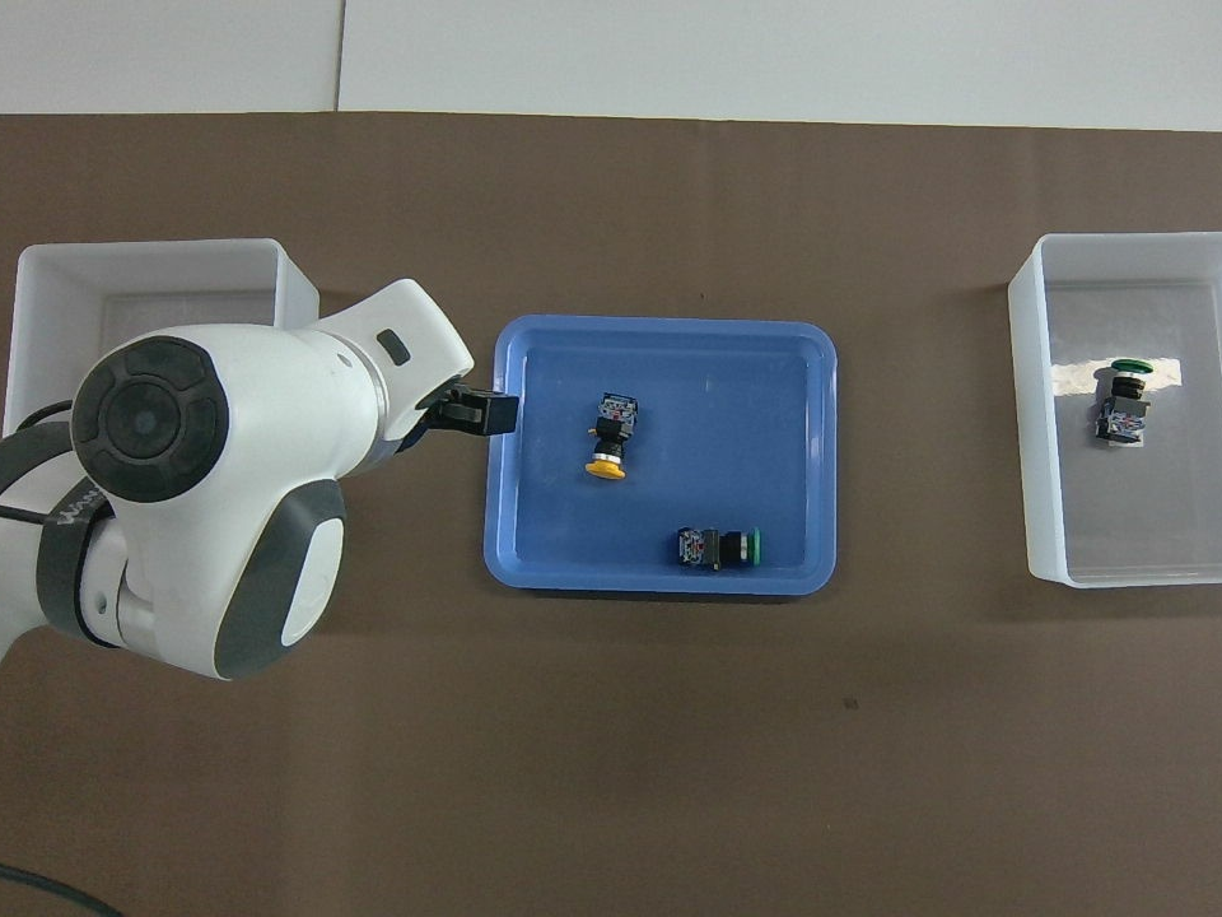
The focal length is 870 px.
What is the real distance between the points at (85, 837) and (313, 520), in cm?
63.2
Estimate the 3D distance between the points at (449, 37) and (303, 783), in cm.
77.6
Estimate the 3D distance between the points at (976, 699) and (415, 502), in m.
0.59
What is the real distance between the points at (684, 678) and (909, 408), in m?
0.35
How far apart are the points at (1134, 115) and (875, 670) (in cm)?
65.5
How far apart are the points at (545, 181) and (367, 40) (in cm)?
25.0
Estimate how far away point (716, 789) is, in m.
0.84
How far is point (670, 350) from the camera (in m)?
0.89
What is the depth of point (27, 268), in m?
0.81
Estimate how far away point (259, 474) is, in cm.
40.0
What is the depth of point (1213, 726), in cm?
85.2
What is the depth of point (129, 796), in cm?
81.9
